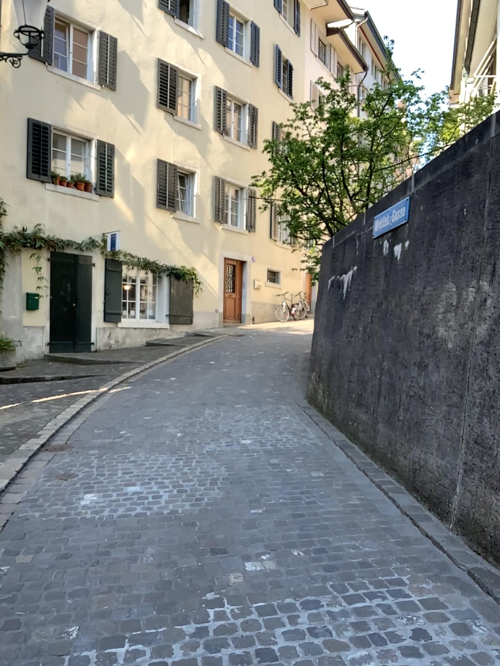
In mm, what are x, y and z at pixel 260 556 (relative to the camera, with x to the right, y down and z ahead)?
(49, 1184, 2928)

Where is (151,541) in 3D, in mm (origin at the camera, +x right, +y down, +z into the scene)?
(-559, 1175, 3121)

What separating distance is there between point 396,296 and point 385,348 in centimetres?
44

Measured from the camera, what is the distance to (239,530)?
327 cm

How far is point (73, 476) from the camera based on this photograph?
4258mm

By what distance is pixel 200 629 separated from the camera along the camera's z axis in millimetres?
2279

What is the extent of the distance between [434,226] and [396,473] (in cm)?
182

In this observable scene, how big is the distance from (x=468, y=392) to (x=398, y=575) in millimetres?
1111

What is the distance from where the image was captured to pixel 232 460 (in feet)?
15.4

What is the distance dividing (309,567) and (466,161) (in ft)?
8.54

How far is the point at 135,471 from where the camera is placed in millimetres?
4395

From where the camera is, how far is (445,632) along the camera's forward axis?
2.27 metres

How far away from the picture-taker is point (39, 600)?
251cm

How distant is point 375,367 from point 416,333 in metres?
0.86

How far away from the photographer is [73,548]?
303 cm

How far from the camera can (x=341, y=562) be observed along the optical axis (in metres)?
2.87

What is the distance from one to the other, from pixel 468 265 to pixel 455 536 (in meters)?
1.59

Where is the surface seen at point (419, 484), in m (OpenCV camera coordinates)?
(1.12, 1.02, 3.72)
